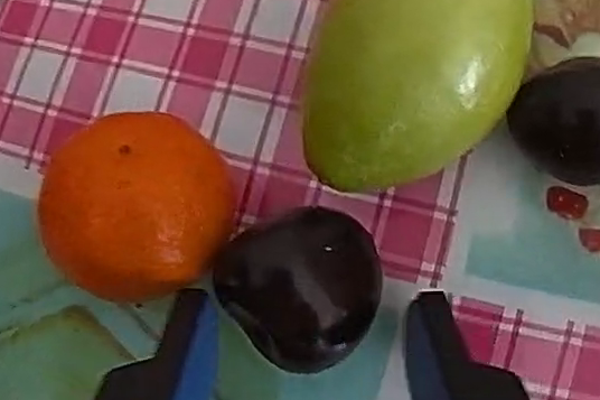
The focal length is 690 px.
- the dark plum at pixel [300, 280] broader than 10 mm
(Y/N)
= Y
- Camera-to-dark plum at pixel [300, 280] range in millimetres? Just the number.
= 114
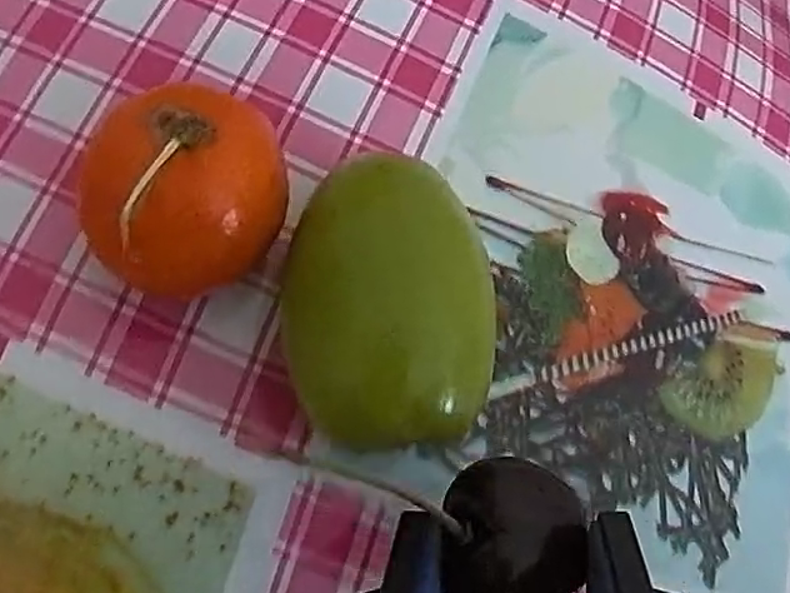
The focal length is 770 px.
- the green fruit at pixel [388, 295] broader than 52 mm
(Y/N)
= N
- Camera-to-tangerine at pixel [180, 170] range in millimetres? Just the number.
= 109
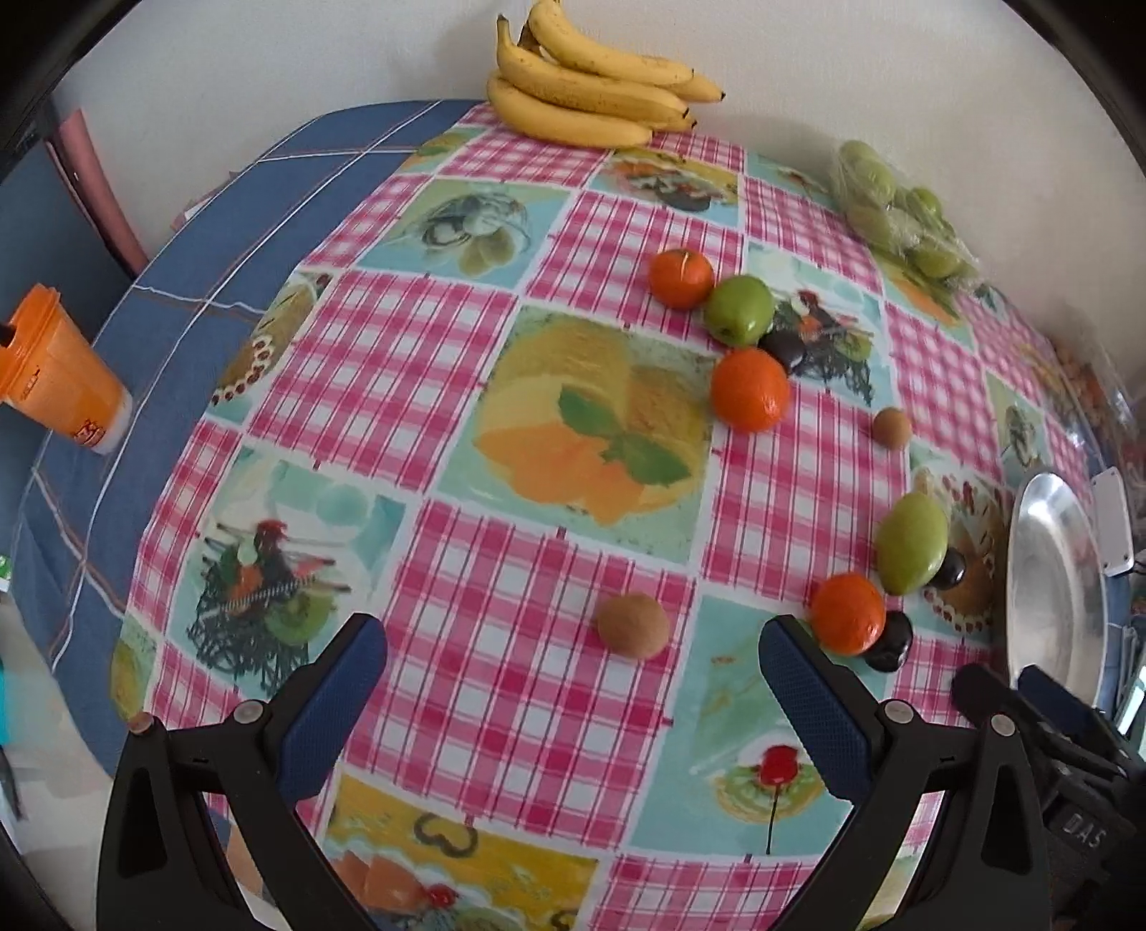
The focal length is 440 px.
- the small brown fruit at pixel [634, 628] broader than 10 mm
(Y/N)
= Y
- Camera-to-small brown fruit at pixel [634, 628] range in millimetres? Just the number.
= 155
